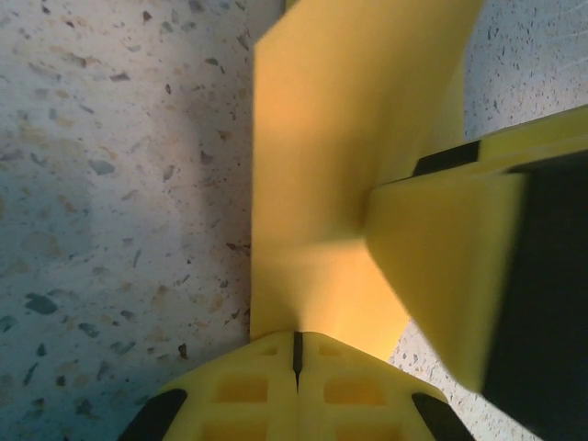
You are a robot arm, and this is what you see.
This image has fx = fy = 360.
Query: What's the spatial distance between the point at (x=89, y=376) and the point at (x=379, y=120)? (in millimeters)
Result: approximately 88 millimeters
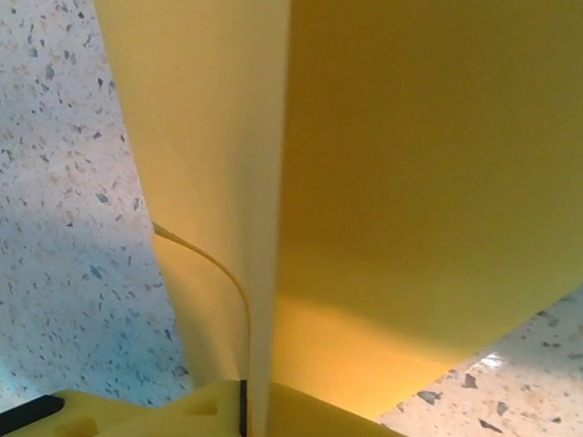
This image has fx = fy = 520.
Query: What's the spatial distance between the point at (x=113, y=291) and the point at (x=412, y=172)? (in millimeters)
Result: approximately 99 millimeters
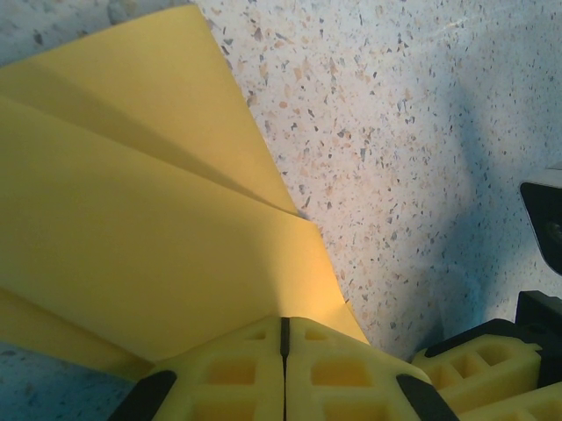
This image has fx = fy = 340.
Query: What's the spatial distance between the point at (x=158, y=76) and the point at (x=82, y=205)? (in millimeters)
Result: approximately 29 millimeters
